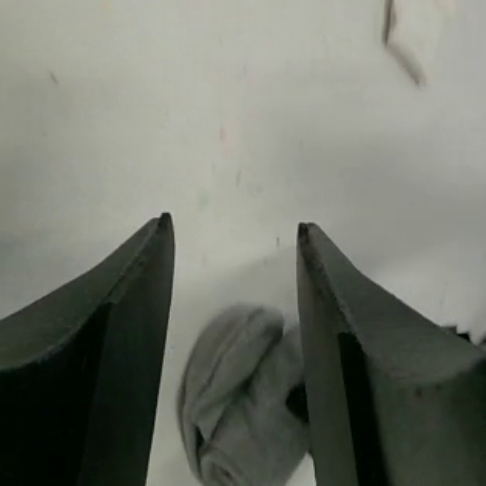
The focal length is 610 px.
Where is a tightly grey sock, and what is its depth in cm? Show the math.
Location: (246, 442)
Endpoints: (179, 416), (285, 408)
Span in the image = sqrt((285 - 179)^2 + (416 - 408)^2) = 106 px
True span: about 5.4 cm
Depth = focal length * true span / span in the image = 610 * 5.4 / 106 = 31.1 cm
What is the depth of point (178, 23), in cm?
30.6
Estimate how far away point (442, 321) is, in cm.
55.5
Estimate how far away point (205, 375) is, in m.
0.314
